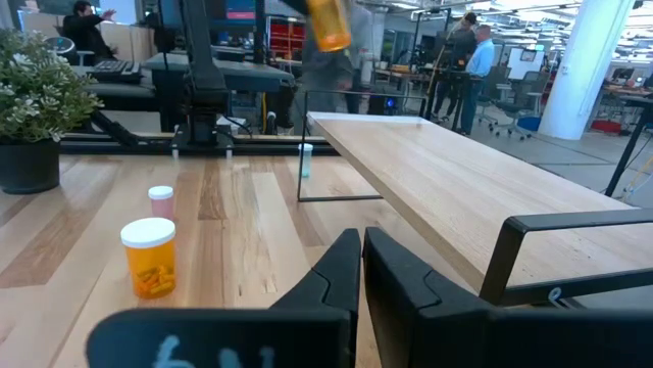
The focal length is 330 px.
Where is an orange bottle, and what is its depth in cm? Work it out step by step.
Pixel: (330, 21)
Endpoints: (313, 27), (346, 20)
Size in the image = √((346 - 313)² + (27 - 20)²) = 34 px
True size ≈ 4.2 cm
Depth = focal length · true size / size in the image = 330 · 4.2 / 34 = 40.8 cm
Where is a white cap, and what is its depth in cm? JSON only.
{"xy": [146, 233], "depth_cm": 29.9}
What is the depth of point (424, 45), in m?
3.819
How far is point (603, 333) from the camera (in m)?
0.034
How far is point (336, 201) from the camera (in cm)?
56.7
